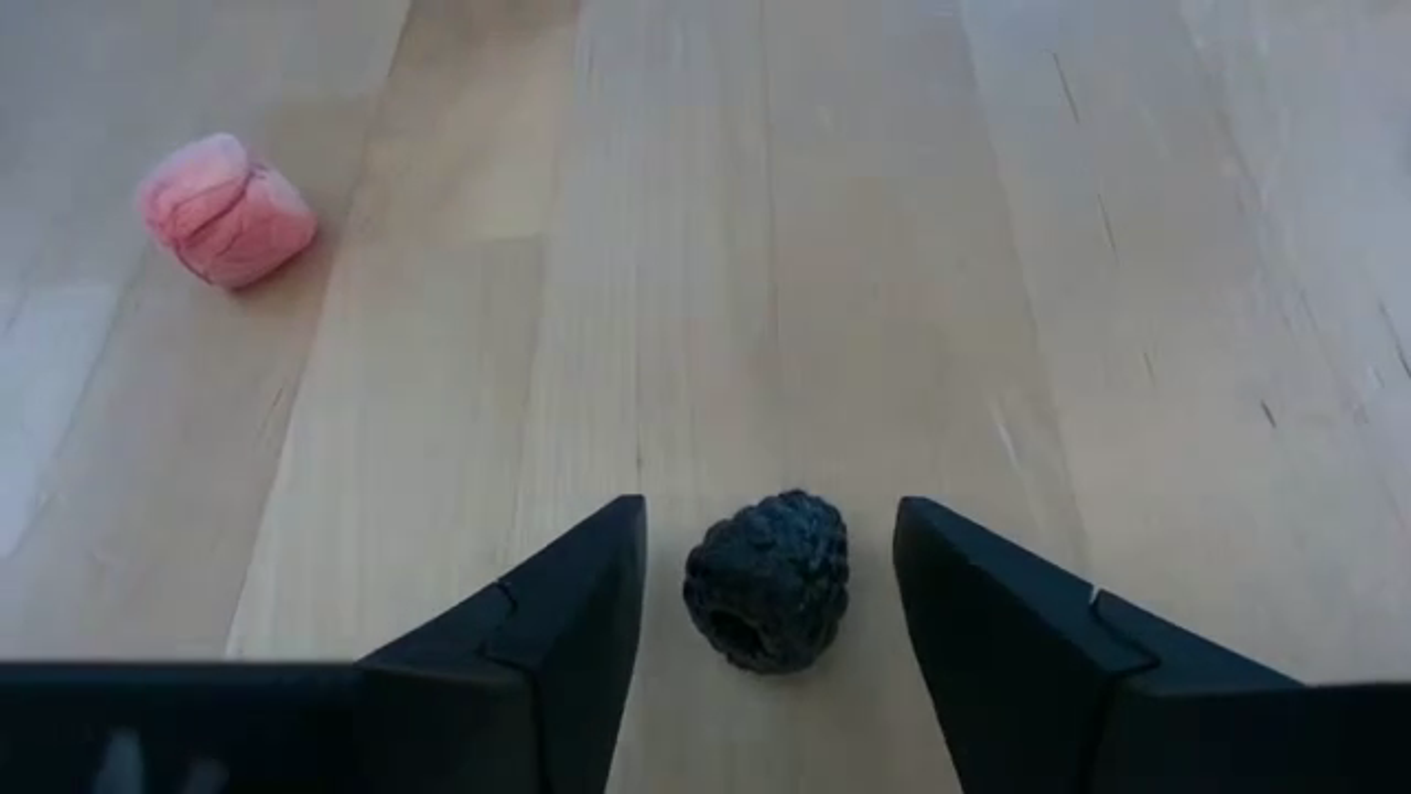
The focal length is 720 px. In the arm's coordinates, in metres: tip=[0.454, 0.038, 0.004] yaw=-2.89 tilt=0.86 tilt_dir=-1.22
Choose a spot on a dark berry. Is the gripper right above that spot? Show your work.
Dark berry: pixel (768, 578)
Spot straight below the gripper: (778, 528)
Gap right in the picture ≈ -0.002 m
Gap up in the picture ≈ -0.010 m
Picture right, in the arm's axes = (cos(yaw), sin(yaw)) = (cos(-2.89), sin(-2.89)) = (-0.969, -0.249)
Picture up, in the arm's axes = (-sin(yaw), cos(yaw)) = (0.249, -0.969)
Move = gap right · picture right + gap up · picture up = -0.002 · (-0.969, -0.249) + (-0.010) · (0.249, -0.969) = (-0.001, 0.010) m
Target = tip + move = (0.454, 0.038) + (-0.001, 0.010) = (0.453, 0.048) m
Length of the move = √((-0.001)² + 0.010²) = 0.010 m
Lined up (within 0.02 m)? 0.010 < 0.02, so yes
